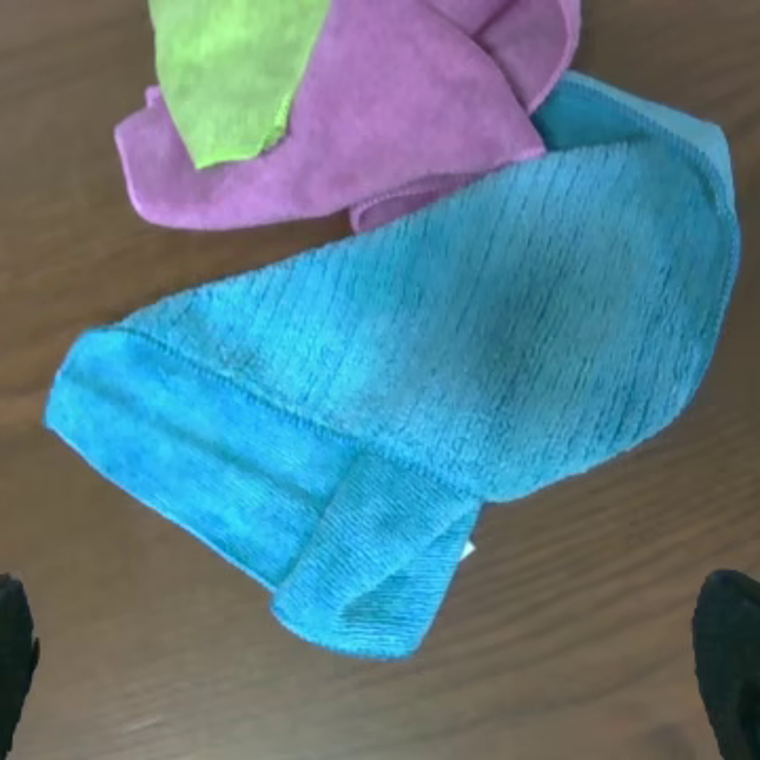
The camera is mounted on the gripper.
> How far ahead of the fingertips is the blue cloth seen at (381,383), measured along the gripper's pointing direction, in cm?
17.8
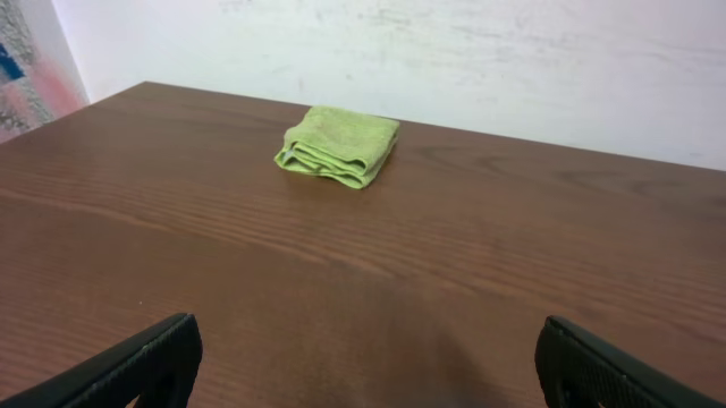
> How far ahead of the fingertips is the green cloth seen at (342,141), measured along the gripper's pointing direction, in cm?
38.6
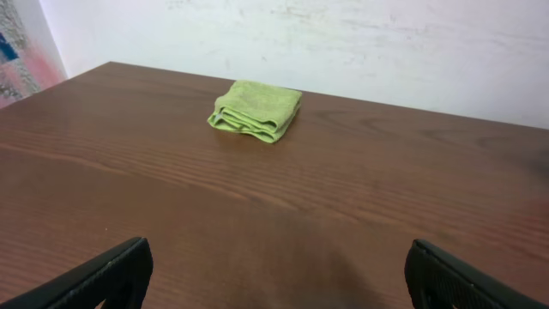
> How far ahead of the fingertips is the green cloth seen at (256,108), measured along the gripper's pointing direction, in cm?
37.8
